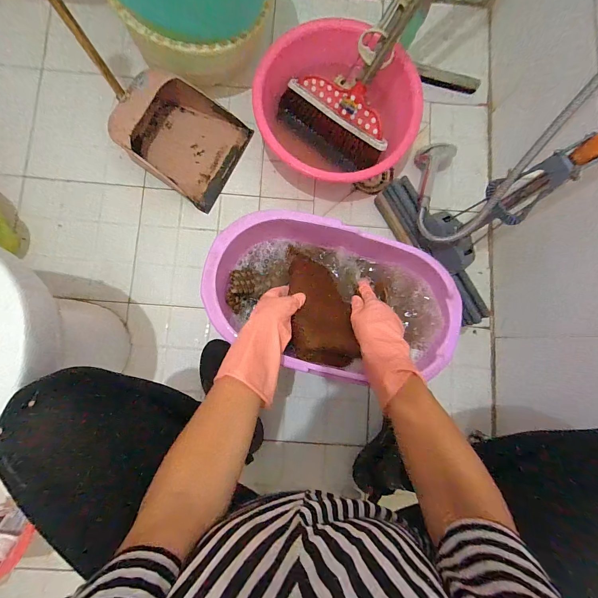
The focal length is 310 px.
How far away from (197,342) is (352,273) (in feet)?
1.431

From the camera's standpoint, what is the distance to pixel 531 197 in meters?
0.513

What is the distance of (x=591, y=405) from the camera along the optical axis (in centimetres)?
57.9

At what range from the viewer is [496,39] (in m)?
0.931

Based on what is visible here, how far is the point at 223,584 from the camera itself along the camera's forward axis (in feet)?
0.658

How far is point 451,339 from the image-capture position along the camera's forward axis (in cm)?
57.4

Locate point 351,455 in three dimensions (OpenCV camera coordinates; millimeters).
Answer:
(129, 389, 770)

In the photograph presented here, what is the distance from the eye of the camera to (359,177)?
802mm

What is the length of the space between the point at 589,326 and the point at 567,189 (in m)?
0.273

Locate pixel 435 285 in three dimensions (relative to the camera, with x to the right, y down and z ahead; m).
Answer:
(0.263, -0.026, 0.612)

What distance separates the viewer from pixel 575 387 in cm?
61.5

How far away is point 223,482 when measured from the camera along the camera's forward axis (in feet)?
1.084

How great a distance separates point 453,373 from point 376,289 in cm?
40.9

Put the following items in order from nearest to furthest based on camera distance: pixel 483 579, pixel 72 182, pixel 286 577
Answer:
1. pixel 286 577
2. pixel 483 579
3. pixel 72 182

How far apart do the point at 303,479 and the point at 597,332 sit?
26.38 inches

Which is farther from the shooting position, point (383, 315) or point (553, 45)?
point (553, 45)

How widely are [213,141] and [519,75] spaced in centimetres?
81.7

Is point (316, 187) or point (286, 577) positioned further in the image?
point (316, 187)

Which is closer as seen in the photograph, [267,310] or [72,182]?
[267,310]

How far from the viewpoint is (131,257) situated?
0.816m

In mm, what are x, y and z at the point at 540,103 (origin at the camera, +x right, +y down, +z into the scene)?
(561, -454, 754)

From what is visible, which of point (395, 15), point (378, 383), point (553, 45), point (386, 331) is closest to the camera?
point (378, 383)

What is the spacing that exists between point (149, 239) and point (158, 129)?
30.4 centimetres
